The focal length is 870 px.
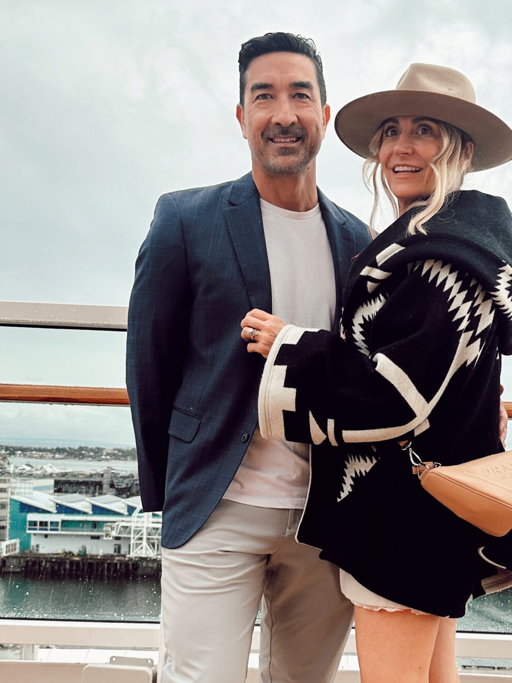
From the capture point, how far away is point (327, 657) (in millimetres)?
1459

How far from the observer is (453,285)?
115 centimetres

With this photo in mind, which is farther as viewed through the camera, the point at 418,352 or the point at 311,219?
the point at 311,219

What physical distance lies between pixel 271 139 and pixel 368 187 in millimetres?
170

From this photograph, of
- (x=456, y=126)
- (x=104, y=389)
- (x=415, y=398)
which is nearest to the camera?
(x=415, y=398)

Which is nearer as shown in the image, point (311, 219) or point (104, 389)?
point (311, 219)

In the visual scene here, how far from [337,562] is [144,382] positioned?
419 millimetres

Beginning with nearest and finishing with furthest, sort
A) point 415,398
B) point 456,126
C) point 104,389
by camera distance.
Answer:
point 415,398
point 456,126
point 104,389

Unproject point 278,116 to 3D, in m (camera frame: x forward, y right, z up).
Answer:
(1.41, 0.04, 0.35)

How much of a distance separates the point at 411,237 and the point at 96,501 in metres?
1.29

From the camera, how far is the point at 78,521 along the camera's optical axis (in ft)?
7.14

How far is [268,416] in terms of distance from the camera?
3.95 ft

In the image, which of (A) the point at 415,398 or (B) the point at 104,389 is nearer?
(A) the point at 415,398

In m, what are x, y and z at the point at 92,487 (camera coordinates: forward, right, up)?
(2.19, -0.40, -0.36)

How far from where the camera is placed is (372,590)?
119 cm

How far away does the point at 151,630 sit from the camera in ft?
6.95

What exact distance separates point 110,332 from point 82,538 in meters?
0.51

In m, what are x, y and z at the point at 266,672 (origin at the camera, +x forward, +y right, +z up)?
(1.49, 0.02, -0.58)

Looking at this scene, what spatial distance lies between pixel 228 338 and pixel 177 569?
0.36 metres

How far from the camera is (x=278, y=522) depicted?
133 centimetres

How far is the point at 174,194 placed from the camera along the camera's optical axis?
1.44 meters

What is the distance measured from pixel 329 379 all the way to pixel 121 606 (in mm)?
1252

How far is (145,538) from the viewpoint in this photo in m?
2.17
